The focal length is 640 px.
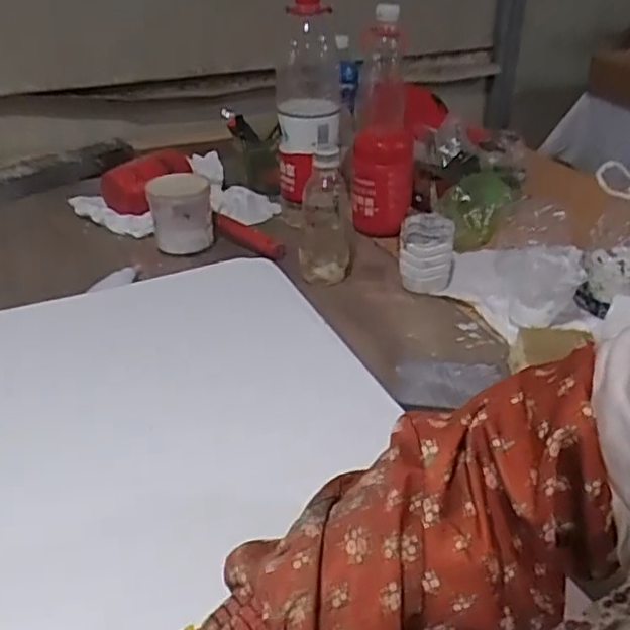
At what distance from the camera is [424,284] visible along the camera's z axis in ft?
2.48

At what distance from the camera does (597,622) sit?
0.24 m

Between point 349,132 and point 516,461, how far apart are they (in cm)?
74.0

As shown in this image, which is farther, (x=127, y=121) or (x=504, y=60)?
(x=504, y=60)

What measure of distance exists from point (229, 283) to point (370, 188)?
24.8cm

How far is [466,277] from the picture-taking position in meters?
0.79

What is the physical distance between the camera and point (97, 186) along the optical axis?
0.97 metres

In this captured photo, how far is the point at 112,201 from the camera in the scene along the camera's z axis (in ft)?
3.08

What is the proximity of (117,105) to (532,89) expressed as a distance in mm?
908

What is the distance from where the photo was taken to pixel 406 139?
799mm

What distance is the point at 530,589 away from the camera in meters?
0.31

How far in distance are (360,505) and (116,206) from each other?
740 mm

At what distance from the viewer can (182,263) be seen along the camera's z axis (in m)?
0.86

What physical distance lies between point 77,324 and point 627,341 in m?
0.58

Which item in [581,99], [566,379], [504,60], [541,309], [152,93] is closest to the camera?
[566,379]

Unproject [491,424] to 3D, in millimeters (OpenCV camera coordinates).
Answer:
(86, 54, 314)

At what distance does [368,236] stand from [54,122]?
2.219ft

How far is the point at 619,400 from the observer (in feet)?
0.90

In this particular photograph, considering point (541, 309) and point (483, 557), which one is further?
point (541, 309)

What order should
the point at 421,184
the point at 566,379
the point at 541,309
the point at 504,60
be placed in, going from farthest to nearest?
the point at 504,60 > the point at 421,184 > the point at 541,309 > the point at 566,379

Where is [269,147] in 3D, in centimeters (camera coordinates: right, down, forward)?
(-7.0, -25.4, 97.4)

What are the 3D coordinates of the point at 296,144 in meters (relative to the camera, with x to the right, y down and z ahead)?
(-0.025, -0.224, 0.843)
